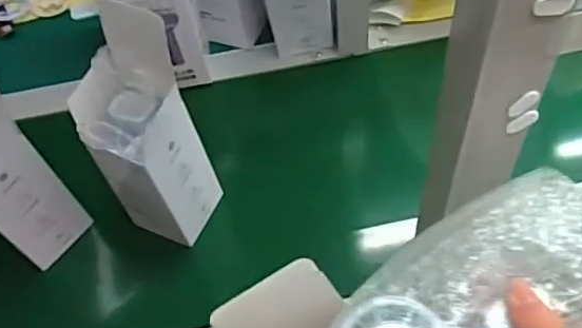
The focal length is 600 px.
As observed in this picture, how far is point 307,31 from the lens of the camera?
70.9 cm

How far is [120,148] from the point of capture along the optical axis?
0.52 m

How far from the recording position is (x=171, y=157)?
0.53 metres

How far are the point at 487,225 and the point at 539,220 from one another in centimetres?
2.6

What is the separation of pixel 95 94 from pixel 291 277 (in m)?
0.28

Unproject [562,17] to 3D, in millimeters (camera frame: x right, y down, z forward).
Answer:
(115, -62, 251)

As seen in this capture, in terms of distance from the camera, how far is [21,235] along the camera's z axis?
57.3 centimetres

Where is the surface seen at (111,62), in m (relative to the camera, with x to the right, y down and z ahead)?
(-0.154, -0.087, 0.524)

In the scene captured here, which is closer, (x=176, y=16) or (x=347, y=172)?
(x=176, y=16)

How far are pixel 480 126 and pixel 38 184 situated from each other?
0.42m

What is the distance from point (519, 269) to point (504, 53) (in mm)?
107

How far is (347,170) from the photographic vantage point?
3.305ft

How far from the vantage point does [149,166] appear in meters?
0.50

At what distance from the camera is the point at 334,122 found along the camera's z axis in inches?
36.80

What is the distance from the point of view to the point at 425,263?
0.965 ft

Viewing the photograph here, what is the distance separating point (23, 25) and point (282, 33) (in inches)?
14.22

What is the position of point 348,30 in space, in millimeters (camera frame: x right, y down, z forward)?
(70, -160, 718)

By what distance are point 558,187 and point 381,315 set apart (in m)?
0.12

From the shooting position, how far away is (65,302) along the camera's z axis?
0.99m
